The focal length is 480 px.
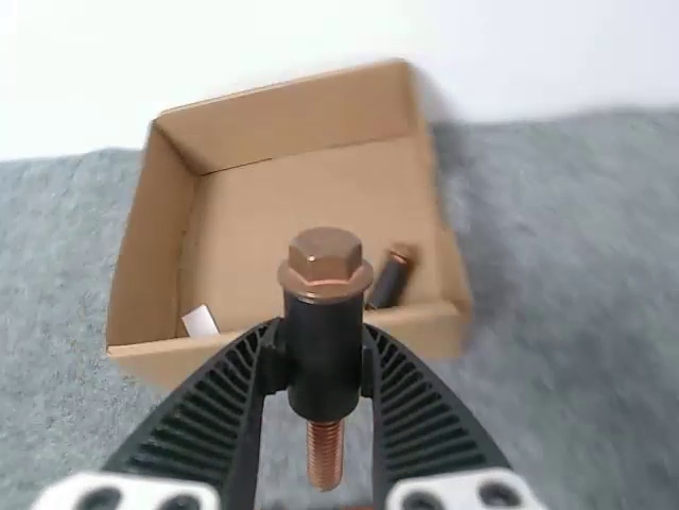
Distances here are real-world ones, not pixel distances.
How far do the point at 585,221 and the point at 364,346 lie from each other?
0.842 feet

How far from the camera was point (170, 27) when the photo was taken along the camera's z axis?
0.338 meters

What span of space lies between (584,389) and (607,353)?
26 mm

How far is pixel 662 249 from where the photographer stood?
0.299m

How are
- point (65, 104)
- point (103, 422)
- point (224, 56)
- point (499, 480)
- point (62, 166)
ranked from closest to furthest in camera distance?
point (499, 480), point (103, 422), point (224, 56), point (65, 104), point (62, 166)

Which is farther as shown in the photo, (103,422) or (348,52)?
(348,52)

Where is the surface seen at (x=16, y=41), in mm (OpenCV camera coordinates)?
(-250, -160, 357)

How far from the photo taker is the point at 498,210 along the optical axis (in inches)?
13.23

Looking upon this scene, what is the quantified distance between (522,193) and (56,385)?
0.346m

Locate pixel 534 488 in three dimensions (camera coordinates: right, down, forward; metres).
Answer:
(0.094, 0.118, 0.244)

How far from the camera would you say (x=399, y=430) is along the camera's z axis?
91mm

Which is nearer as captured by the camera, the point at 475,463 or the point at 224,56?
the point at 475,463

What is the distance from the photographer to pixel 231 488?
0.076 metres

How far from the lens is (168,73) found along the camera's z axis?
371 millimetres

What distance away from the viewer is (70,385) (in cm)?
32.1

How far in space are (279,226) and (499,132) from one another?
186 millimetres

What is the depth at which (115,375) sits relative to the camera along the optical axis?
31.9cm

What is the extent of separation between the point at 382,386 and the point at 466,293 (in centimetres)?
14.1

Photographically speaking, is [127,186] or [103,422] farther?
[127,186]

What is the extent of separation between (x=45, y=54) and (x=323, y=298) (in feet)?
1.264

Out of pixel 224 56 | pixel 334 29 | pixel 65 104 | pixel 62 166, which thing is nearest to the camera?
pixel 334 29

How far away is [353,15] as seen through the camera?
1.045 feet

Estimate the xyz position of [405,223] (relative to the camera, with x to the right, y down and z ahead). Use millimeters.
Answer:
(40, -23, 343)
